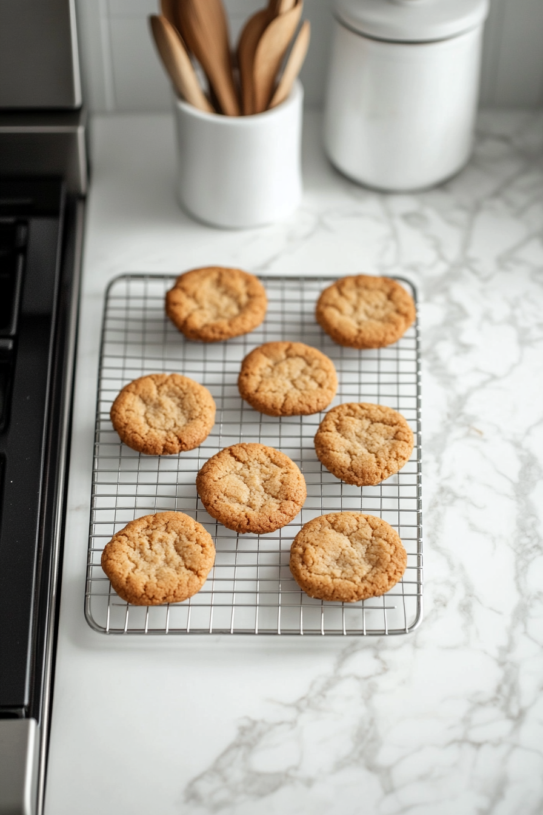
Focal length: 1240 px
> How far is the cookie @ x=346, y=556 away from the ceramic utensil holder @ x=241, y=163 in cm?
About 35 cm.
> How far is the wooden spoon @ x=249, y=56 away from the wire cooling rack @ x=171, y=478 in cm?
About 35 cm.
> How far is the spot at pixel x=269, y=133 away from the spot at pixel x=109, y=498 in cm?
About 33 cm.
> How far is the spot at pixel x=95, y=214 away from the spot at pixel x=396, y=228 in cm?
About 27 cm.
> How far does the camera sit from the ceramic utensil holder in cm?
About 102 cm.
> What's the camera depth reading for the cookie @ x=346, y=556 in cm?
About 87 cm.
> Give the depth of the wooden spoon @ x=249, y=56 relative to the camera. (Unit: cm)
About 100 cm.
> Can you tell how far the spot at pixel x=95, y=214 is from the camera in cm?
About 109 cm.
